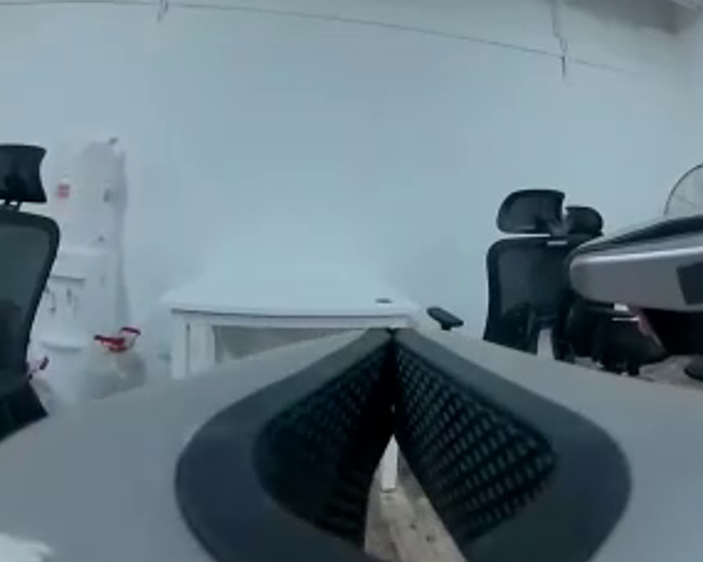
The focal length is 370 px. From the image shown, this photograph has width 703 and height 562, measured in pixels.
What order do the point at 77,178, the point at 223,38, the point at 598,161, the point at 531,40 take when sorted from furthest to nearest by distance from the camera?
1. the point at 598,161
2. the point at 531,40
3. the point at 223,38
4. the point at 77,178

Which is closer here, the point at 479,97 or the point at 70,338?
the point at 70,338

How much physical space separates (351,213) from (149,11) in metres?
1.468

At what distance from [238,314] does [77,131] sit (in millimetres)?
1254

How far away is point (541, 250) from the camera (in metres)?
1.299

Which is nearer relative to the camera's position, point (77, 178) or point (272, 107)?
point (77, 178)

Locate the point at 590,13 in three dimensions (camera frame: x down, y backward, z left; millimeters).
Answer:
(-1703, -1778, -1644)

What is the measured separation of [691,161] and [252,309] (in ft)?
10.104

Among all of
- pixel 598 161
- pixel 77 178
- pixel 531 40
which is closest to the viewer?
pixel 77 178

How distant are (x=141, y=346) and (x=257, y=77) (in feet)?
4.570

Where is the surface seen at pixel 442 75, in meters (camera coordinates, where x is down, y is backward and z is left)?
(-1.056, -1.703, -0.478)

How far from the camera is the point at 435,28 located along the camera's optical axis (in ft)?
5.423

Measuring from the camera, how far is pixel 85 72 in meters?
1.446

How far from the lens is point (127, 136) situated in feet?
5.062

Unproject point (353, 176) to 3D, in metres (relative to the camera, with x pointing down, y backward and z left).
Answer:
(-0.491, -1.730, -0.008)

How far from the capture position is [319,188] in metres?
1.718

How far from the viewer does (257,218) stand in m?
1.702

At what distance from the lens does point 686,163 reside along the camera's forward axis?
2.061 metres

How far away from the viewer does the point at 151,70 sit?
4.908ft

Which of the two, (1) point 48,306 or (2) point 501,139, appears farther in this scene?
(2) point 501,139

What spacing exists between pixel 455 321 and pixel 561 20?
1.992 metres

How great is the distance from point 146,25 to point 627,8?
3227mm

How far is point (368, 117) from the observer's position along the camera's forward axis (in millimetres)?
1689
